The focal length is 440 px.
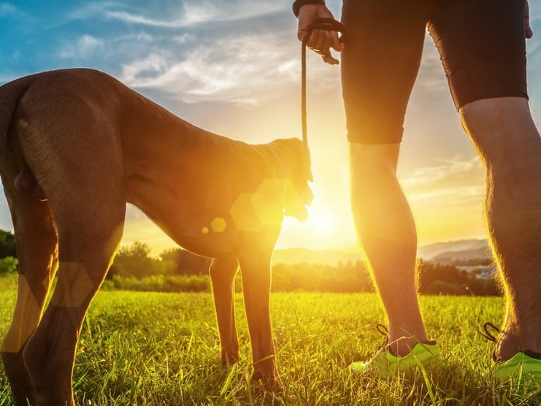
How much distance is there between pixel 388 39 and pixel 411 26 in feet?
0.47

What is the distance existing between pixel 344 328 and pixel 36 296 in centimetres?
267

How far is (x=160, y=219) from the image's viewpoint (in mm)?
2328

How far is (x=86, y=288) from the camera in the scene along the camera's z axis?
1.64m

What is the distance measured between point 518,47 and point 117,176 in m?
2.06

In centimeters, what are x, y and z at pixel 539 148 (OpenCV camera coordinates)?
(129, -26, 216)

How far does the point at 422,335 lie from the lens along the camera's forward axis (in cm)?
234

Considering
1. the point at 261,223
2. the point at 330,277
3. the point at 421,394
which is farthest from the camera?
the point at 330,277

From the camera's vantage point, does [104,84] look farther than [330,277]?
No

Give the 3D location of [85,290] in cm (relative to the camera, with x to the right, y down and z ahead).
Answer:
(-72, 34, 164)

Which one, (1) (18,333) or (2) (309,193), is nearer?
(1) (18,333)

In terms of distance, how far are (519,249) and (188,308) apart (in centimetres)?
437

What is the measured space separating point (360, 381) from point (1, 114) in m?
1.98

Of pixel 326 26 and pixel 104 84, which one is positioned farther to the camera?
pixel 326 26

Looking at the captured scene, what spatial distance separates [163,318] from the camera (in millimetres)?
4646

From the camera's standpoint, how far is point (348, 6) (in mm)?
2609

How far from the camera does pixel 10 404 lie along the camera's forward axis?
1.95 meters

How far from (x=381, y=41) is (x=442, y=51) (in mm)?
346

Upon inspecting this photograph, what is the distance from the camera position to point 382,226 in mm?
2488

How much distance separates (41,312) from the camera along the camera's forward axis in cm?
209

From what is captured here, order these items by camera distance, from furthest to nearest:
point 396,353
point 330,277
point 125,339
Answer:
point 330,277 → point 125,339 → point 396,353

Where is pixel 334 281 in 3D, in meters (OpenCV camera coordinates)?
(1.89, 2.35, 13.07)

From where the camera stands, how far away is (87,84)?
1.93 metres
